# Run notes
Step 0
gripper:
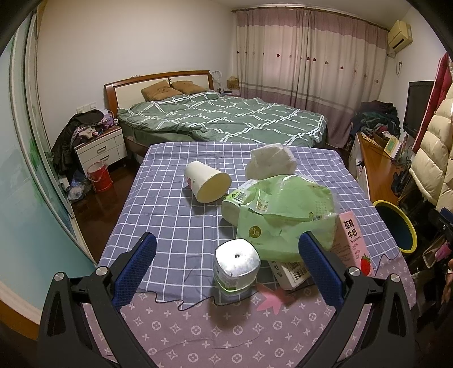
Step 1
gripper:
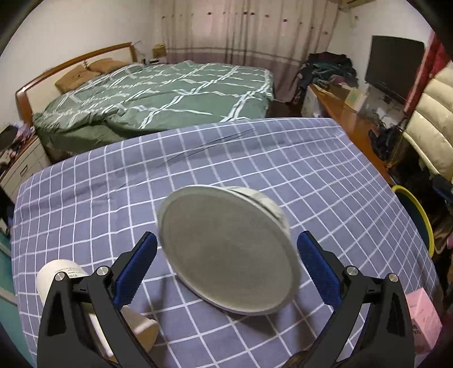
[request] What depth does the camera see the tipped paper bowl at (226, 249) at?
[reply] 0.09 m
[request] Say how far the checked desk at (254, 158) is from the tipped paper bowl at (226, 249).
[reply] 0.16 m
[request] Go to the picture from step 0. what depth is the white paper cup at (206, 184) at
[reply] 0.33 m
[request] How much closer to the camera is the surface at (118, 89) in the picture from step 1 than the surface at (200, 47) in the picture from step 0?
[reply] 1.26 m
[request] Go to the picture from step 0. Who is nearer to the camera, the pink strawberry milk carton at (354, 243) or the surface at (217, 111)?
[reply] the pink strawberry milk carton at (354, 243)
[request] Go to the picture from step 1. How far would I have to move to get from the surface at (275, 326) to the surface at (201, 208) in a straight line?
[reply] 0.11 m
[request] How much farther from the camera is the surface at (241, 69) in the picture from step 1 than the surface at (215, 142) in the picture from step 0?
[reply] 0.97 m
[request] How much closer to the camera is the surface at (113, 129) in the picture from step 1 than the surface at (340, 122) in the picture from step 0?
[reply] 1.66 m
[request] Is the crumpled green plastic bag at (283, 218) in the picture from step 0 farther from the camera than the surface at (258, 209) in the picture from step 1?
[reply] yes
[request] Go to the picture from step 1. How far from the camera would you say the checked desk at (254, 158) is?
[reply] 0.23 m
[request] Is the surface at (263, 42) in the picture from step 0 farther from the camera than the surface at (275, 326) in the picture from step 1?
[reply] yes
